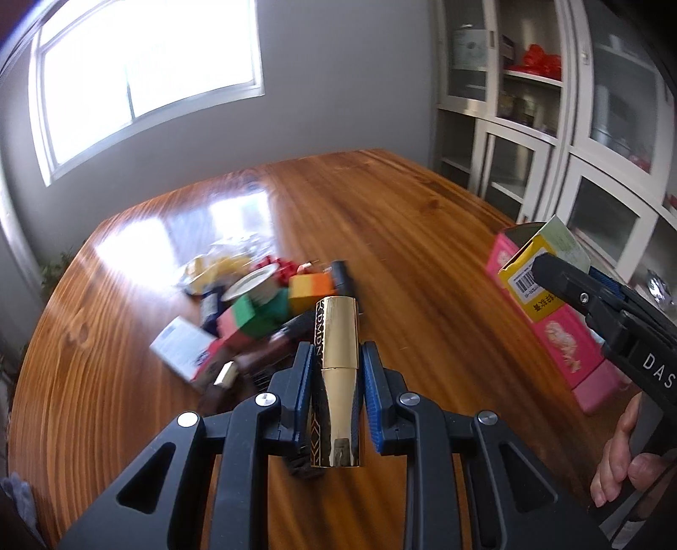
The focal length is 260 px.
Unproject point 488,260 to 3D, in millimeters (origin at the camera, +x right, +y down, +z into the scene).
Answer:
(214, -31, 314)

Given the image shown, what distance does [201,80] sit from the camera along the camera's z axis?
2.773ft

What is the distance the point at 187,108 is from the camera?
0.878 m

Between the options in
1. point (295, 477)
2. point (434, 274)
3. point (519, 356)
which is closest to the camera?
point (295, 477)

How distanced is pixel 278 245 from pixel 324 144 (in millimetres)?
1064

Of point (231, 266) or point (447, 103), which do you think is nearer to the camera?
point (231, 266)

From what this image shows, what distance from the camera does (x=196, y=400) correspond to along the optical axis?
0.626 feet

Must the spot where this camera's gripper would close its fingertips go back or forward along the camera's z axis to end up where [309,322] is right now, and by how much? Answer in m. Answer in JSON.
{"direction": "forward", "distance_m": 0.099}

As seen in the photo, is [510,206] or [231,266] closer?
[231,266]

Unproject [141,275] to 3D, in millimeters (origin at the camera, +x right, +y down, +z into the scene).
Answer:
(-309, -12, 334)

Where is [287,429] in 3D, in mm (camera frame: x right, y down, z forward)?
(-14, 44, 68)

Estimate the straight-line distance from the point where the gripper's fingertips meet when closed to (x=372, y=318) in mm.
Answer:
130

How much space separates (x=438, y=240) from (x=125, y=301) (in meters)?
0.469

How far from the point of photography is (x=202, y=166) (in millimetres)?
1058

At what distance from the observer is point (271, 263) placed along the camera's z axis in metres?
0.295

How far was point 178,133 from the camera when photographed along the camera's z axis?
2.984 ft

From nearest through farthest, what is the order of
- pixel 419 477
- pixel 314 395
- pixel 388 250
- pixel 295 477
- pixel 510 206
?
pixel 419 477, pixel 314 395, pixel 295 477, pixel 388 250, pixel 510 206

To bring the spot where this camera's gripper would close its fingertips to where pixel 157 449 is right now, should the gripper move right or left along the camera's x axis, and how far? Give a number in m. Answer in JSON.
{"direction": "left", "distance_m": 0.048}

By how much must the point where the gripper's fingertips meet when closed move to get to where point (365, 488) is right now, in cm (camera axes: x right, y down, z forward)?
(2.2, 10.8, 0.7)

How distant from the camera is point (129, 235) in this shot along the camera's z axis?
456mm

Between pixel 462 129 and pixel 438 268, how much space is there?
145.1 cm

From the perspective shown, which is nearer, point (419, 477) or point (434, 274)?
point (419, 477)

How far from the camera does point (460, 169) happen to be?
51.14 inches

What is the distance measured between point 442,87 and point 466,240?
51.80 inches

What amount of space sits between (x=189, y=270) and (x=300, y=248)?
0.518ft

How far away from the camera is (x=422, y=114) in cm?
121.5

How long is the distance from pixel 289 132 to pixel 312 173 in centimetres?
71.1
